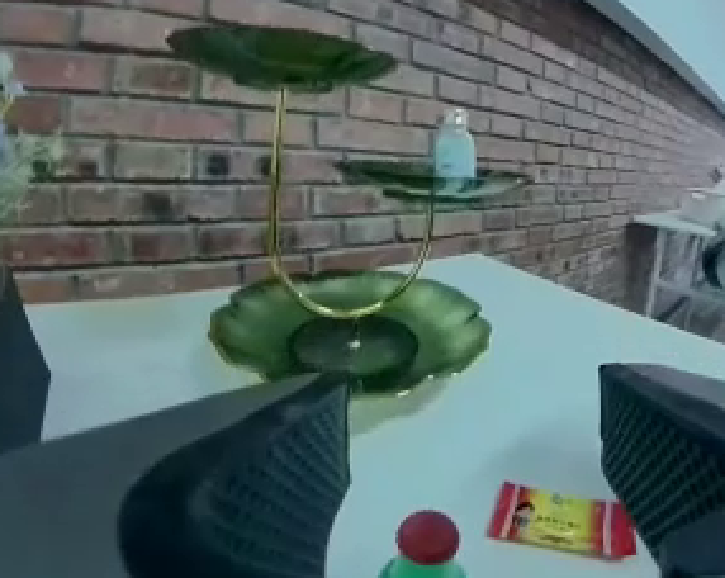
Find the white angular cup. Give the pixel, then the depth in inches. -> can't see any white angular cup
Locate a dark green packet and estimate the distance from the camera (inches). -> not in this picture
